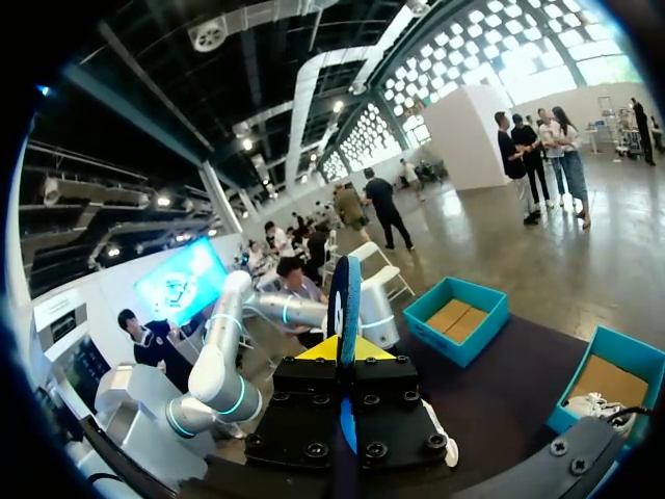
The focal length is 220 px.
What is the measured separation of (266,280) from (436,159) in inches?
254.89

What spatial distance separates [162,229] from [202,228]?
154.8 cm

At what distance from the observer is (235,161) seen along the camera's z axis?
6.58m

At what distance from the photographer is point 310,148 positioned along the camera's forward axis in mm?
7187

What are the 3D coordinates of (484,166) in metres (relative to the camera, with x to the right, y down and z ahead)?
(3.525, -2.269, 4.466)

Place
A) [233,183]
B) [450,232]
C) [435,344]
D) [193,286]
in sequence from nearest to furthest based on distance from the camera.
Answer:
[435,344], [193,286], [450,232], [233,183]

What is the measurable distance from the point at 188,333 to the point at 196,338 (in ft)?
0.54

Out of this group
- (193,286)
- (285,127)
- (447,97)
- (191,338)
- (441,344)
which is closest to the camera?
(441,344)

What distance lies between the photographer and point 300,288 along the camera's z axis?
1881mm

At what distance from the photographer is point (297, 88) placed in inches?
166.28

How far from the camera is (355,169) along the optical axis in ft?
24.86

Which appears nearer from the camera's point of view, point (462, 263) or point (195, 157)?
point (462, 263)

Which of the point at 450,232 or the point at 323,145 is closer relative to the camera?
the point at 450,232

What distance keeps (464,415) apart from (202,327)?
3.83 meters

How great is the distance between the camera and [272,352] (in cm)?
292.6

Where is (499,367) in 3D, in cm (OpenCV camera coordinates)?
(53.7, 39.5, 55.8)

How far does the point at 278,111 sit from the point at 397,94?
4.05m

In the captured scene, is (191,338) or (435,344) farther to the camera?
(191,338)

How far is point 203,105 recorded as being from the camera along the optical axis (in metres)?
3.43

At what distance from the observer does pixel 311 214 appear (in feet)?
23.99

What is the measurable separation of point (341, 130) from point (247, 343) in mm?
7449

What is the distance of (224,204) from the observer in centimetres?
592.6

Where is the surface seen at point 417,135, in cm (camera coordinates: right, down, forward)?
(240.3, -410.1, 642.2)
